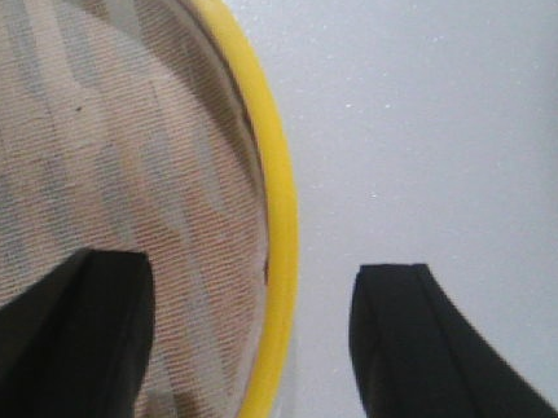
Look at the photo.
### How much distance separates the camera from point [264, 104] (centimeters)? A rough figure will do. Tell me briefly.
Close to 16 centimetres.

### For this image, is point [131, 188] less than 30 centimetres away from the camera? Yes or no?
Yes

### I need to know which of point [341, 188] and point [240, 346] is farther from the camera. Answer in a sentence.
Point [341, 188], it's more distant.

### How far into the scene is point [438, 184], counting from the camera (centimeters)? A rough figure will do. Tell me briefly.
22 centimetres, roughly.

### dist point [341, 188] to point [131, 188] (centimeters)? A rough figure will do. Tell me briefly.
Straight line: 7 centimetres.

